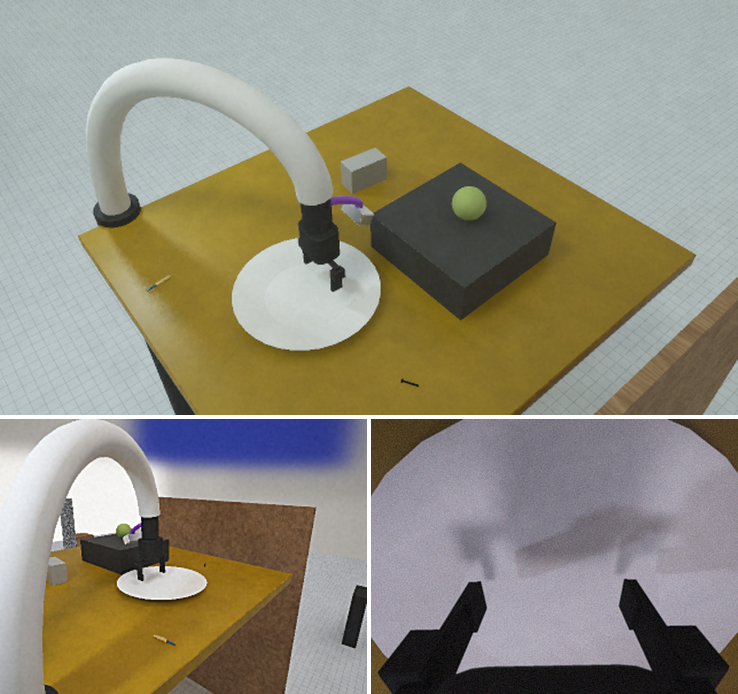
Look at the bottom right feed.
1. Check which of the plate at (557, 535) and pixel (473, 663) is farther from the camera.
Pixel (473, 663) is more distant.
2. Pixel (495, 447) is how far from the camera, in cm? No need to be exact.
Around 8 cm.
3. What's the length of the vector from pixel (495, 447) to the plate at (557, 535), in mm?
That's roughly 55 mm.
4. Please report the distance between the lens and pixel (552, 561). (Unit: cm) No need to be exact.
The depth is 13 cm.
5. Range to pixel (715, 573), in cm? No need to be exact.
13 cm.
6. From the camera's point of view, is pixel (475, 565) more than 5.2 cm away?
Yes.
